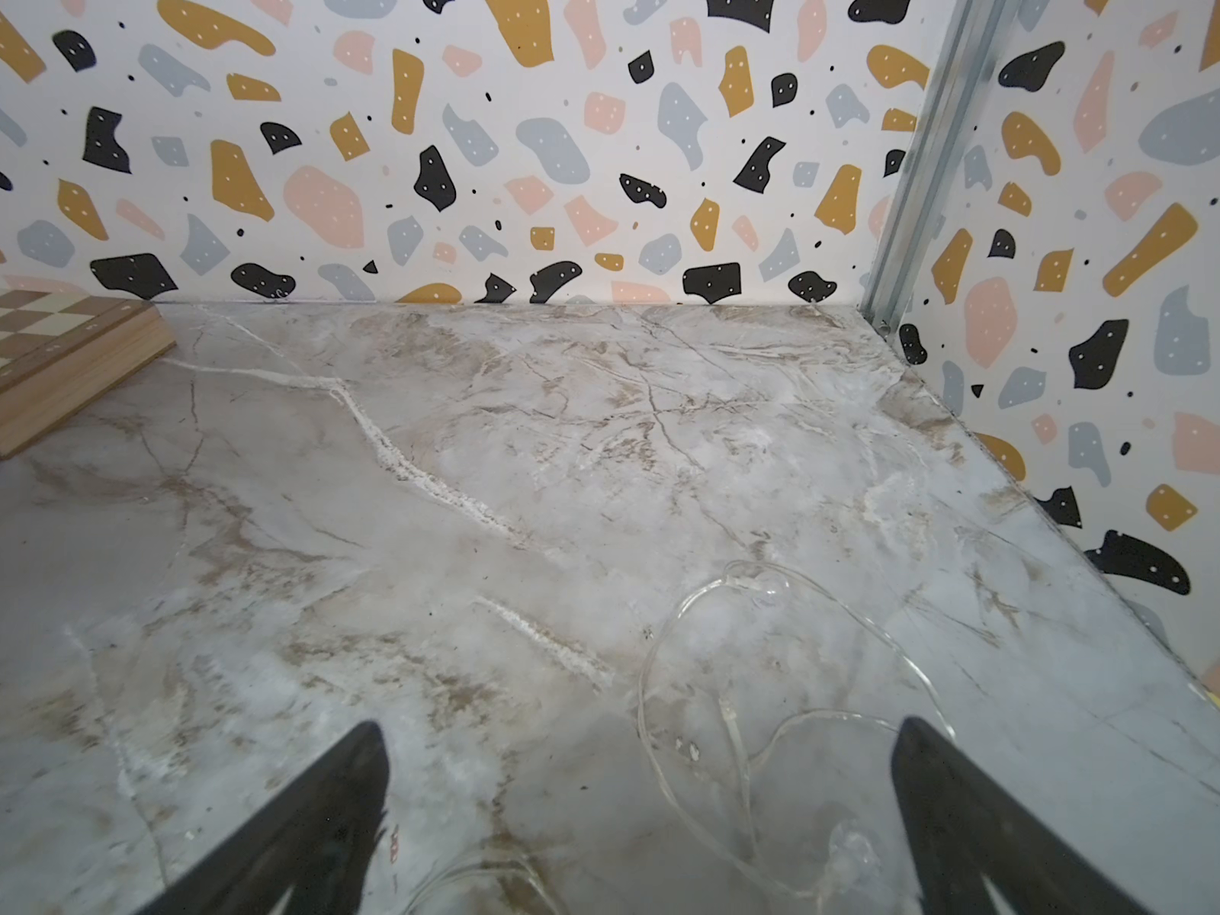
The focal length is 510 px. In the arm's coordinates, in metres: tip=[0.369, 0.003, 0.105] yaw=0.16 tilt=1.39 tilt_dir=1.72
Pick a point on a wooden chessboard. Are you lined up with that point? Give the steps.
Wooden chessboard: pixel (60, 332)
Where the gripper would land, going straight down: (625, 906)
Error right in the picture ~ -0.345 m
Error up in the picture ~ 0.236 m
Picture right, in the arm's axes = (cos(yaw), sin(yaw)) = (cos(0.16), sin(0.16)) = (0.987, 0.159)
Picture up, in the arm's axes = (-sin(yaw), cos(yaw)) = (-0.159, 0.987)
Move = error right * picture right + error up * picture up = -0.345 * (0.987, 0.159) + 0.236 * (-0.159, 0.987) = (-0.378, 0.178) m
New position = tip + move = (0.369, 0.003) + (-0.378, 0.178) = (-0.009, 0.181) m
Length of the move = sqrt((-0.378)**2 + 0.178**2) = 0.418 m
Lined up (within 0.02 m)? 0.418 >= 0.02, so no
